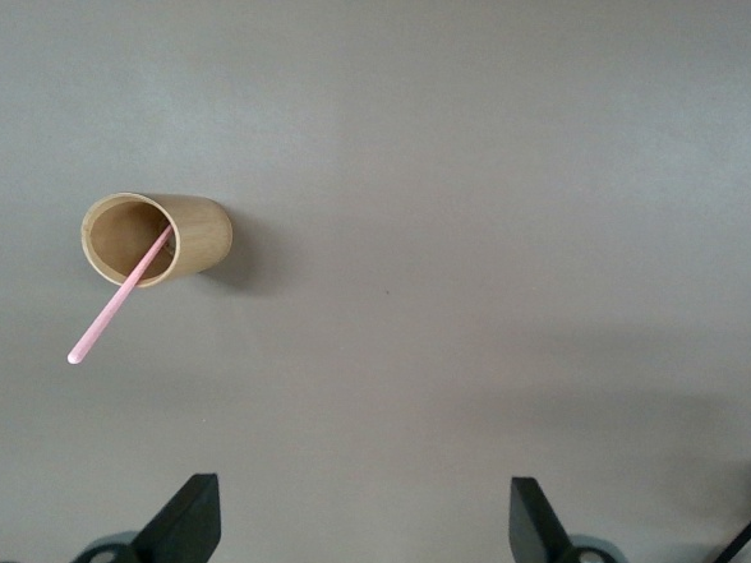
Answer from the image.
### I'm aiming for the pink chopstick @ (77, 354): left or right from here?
left

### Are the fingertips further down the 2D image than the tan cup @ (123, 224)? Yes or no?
yes

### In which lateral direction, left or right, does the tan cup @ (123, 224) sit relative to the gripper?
left

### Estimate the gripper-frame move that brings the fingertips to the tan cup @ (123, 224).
left by 0.245 m, then up by 0.103 m, then forward by 0.306 m

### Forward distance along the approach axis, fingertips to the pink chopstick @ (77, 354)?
around 0.193 m

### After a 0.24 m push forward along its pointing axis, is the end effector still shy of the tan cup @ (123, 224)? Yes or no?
yes

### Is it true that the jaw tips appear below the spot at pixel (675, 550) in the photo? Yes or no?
no

